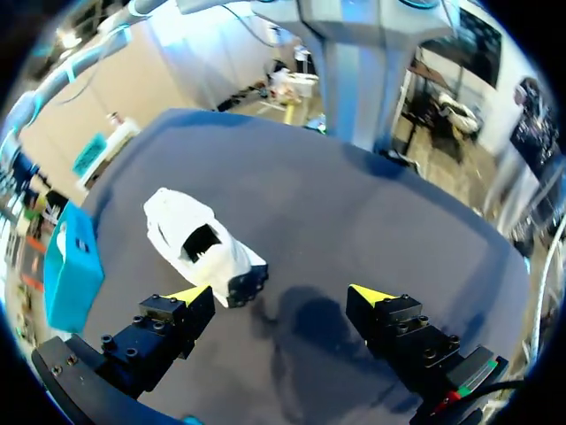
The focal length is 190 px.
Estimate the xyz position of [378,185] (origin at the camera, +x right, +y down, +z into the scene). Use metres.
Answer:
(0.188, -0.060, 0.323)

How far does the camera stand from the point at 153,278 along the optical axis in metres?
0.298

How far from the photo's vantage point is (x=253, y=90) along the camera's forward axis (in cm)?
235.4

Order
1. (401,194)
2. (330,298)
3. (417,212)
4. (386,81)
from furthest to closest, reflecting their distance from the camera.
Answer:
(386,81) > (401,194) > (417,212) > (330,298)

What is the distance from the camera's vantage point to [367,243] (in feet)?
0.900

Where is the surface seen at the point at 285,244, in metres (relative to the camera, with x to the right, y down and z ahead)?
(0.006, 0.045, 0.296)

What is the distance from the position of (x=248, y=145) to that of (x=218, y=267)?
1.132ft

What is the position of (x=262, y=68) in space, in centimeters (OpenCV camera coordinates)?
(-28.8, -222.8, 215.6)

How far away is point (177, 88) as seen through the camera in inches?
59.14

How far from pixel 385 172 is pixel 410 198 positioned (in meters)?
0.078

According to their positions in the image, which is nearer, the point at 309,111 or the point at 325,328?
the point at 325,328

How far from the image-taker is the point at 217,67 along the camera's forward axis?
1.677 m

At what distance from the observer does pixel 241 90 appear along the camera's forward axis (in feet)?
7.269

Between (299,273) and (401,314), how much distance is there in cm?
21.3

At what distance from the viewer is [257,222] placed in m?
0.325

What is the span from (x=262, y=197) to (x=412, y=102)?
2.318 meters

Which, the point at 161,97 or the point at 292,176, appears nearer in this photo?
the point at 292,176

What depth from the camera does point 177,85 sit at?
1.473m

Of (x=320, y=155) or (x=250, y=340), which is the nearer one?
(x=250, y=340)

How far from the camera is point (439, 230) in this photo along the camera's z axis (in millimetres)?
254

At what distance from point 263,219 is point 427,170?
5.317ft

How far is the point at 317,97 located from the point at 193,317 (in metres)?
2.512

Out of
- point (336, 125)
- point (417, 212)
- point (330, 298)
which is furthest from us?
point (336, 125)
